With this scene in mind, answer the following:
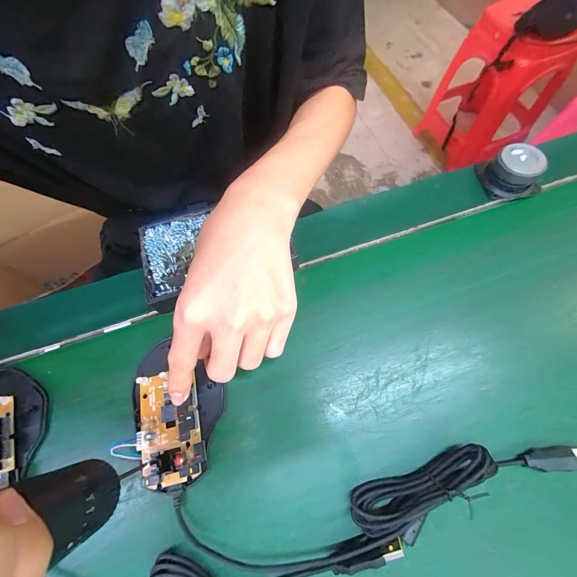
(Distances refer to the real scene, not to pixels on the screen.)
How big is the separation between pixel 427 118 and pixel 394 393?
4.548 feet

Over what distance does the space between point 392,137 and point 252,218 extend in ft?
4.446

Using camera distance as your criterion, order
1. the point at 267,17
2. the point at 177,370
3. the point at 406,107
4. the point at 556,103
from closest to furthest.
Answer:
the point at 177,370 → the point at 267,17 → the point at 556,103 → the point at 406,107

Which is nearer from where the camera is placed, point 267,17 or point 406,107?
point 267,17

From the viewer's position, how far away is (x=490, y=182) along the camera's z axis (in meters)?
0.290

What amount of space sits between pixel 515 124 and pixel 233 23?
146.6 cm

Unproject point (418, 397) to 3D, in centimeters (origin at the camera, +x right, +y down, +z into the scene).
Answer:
(10.4, 8.7, 22.6)

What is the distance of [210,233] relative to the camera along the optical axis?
0.188 metres

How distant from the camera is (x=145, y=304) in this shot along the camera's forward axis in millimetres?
269

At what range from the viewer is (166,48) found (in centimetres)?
20.3

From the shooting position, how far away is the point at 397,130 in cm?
129.1

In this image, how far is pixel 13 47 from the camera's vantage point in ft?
0.545

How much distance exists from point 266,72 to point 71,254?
98.8 cm

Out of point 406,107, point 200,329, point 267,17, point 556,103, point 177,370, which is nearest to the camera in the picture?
point 200,329

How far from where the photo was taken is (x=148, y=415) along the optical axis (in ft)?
0.728

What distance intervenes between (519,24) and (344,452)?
51.65 inches

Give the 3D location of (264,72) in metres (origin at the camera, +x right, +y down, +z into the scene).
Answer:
(-0.021, -0.194, 0.254)

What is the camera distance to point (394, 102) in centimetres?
140.6

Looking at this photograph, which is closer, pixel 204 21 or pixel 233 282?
pixel 233 282

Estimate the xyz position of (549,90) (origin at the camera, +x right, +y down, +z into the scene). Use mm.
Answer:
(960, -727, 1037)

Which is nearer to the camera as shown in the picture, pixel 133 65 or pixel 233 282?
pixel 233 282

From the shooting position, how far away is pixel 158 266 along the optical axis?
26.8cm

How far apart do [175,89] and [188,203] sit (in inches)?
5.65
